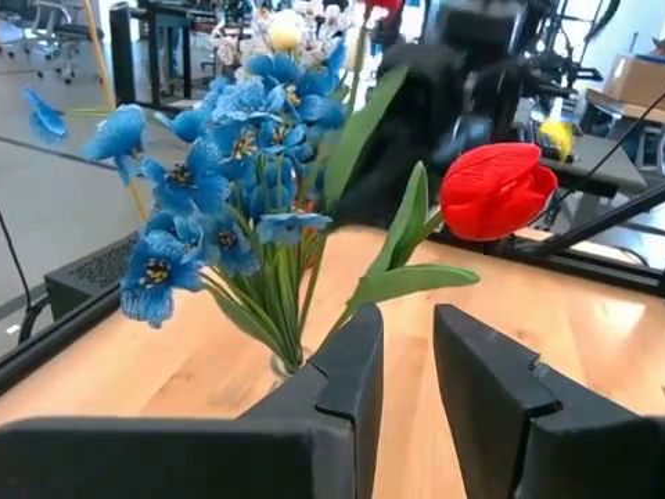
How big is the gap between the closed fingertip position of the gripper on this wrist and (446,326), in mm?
19

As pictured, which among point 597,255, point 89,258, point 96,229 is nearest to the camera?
point 597,255

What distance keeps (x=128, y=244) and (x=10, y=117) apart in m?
3.448

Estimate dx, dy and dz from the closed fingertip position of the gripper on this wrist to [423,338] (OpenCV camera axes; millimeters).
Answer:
(88, 84, 408)

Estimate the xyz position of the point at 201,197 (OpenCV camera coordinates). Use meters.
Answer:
(-0.056, -0.022, 0.197)

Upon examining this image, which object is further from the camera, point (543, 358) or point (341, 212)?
point (543, 358)

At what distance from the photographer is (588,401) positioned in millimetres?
59

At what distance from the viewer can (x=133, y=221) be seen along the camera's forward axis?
2.568m

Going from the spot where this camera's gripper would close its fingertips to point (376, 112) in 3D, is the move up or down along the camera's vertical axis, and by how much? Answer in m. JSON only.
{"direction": "up", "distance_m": 0.105}

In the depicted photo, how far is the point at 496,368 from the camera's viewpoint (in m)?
0.070

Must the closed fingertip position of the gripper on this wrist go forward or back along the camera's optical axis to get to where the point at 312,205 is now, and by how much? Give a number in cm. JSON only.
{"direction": "forward", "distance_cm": 15.9}

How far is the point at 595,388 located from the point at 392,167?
40.2 centimetres

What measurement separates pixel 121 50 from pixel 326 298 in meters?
3.726

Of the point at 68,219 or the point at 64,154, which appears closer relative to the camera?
the point at 68,219

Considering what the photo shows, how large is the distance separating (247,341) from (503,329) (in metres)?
0.335

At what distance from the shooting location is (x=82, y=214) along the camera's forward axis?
2.556 meters

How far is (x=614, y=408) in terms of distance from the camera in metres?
0.057

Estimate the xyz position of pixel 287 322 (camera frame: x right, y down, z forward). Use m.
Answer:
(-0.026, 0.044, 0.273)

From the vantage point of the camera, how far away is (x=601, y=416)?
55mm

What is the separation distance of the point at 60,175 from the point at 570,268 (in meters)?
3.123

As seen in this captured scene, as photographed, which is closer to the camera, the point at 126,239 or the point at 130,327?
the point at 130,327

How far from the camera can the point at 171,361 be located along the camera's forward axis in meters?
0.452

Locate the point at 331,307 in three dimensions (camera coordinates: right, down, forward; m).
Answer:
(0.000, 0.073, 0.572)

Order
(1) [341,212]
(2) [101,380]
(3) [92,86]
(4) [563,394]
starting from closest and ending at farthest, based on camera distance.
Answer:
(4) [563,394] → (1) [341,212] → (2) [101,380] → (3) [92,86]

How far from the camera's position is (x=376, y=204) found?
0.960 feet

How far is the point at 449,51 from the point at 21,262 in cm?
232.6

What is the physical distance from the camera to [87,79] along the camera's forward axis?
4953 millimetres
